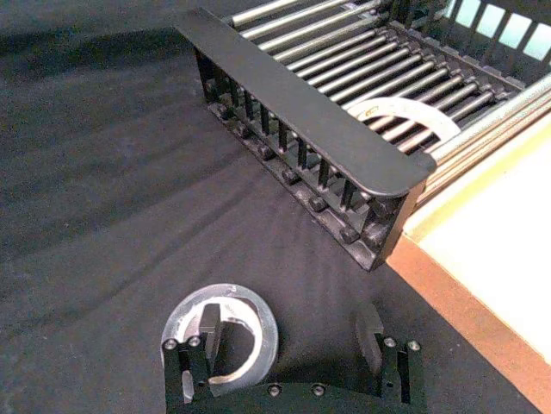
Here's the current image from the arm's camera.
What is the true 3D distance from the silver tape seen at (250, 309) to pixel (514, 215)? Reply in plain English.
Around 19 centimetres, point to point.

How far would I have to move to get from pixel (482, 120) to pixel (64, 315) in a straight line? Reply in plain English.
Roughly 27 centimetres in a straight line.

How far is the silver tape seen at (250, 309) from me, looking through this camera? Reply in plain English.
Close to 18 centimetres.

